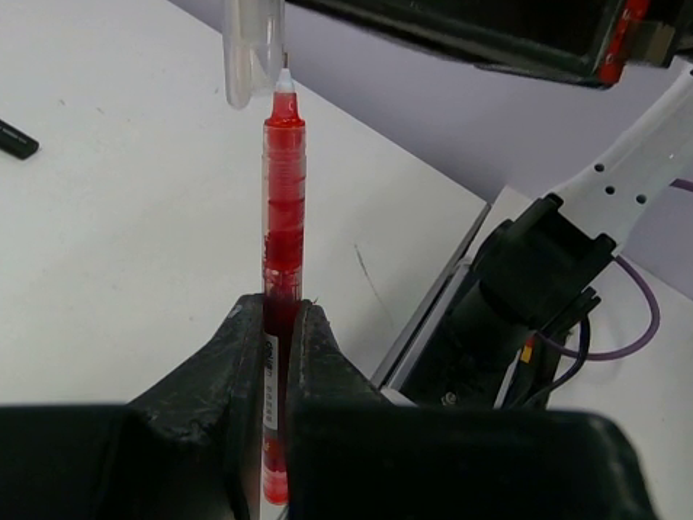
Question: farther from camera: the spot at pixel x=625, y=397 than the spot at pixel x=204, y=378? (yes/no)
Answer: yes

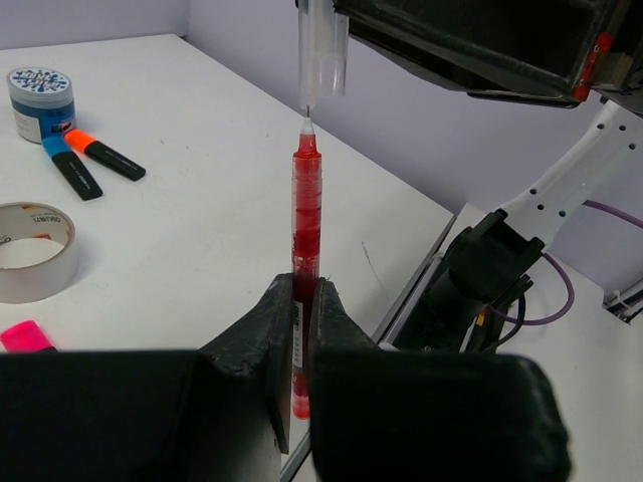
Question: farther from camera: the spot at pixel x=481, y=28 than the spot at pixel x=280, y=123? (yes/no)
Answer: no

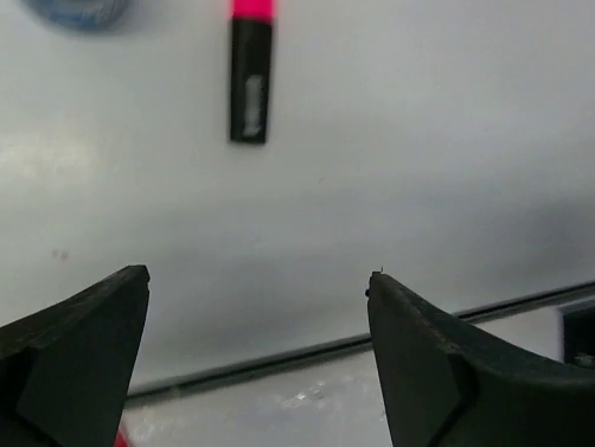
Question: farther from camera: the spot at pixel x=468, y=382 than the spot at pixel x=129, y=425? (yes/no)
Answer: no

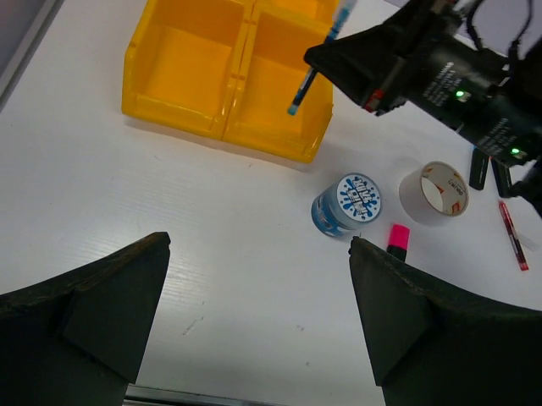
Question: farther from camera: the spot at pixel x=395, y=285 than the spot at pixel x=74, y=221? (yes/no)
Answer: no

